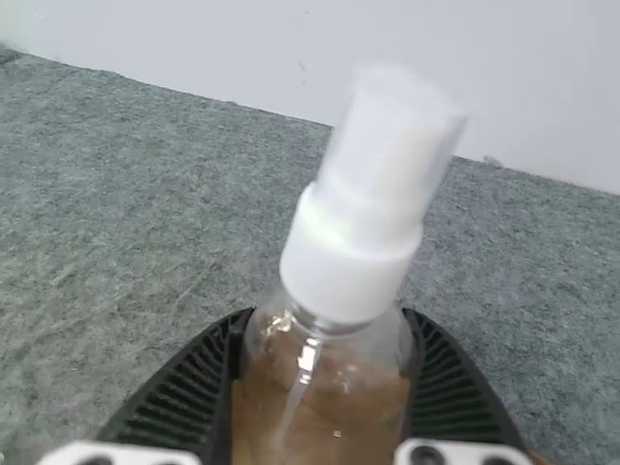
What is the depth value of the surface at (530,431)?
Somewhere near 194 mm.
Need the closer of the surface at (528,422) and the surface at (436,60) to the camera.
It looks like the surface at (528,422) is nearer.
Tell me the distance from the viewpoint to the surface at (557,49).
It's about 270 mm away.
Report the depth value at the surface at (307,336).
It's 103 mm away.
